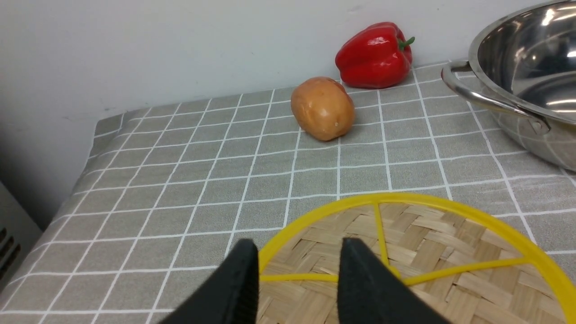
Quick one: depth of the lid near (427,251)? (Unit: mm) A rough figure will do. Say it as you would aloud.
two hundred sixty-three millimetres
Compute the depth of the point at (261,95) in camera coordinates. (Unit: mm) A rough figure will do. Say it as you would aloud.
five hundred eighty-one millimetres
Tell me the depth offset from the point at (361,49) to the point at (30,210). (Unit: mm) A rough figure will do. Say it as you would aloud.
three hundred nineteen millimetres
